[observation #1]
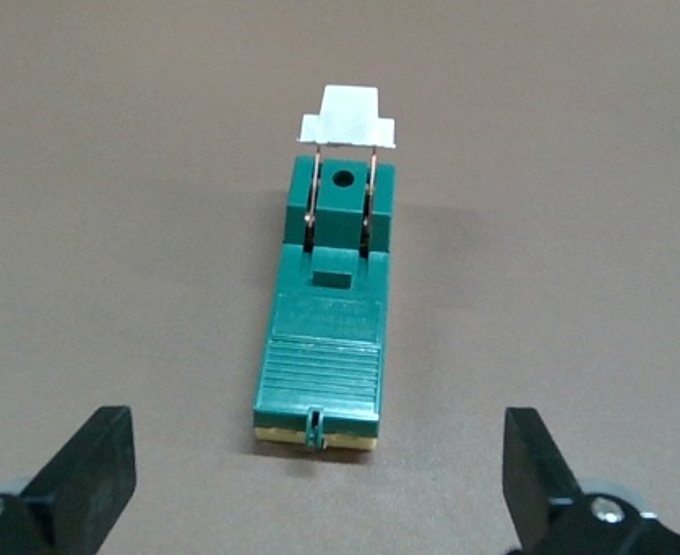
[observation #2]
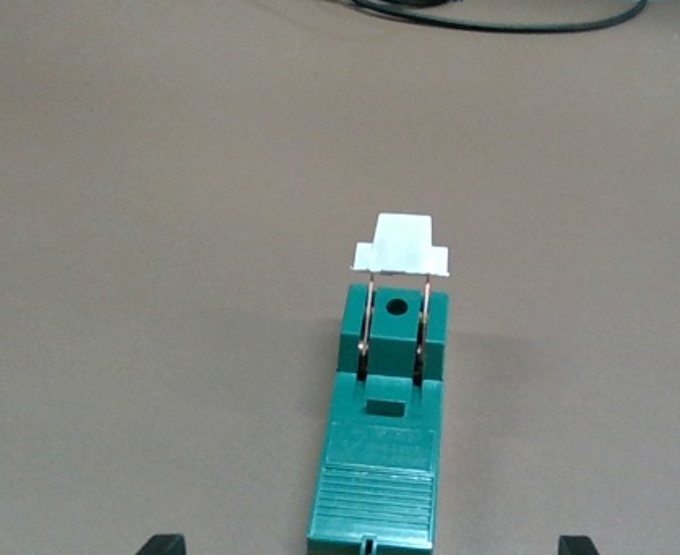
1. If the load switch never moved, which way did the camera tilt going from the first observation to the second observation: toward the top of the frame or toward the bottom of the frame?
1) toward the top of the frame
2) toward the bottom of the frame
1
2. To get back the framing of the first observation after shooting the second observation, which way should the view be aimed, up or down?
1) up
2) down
2
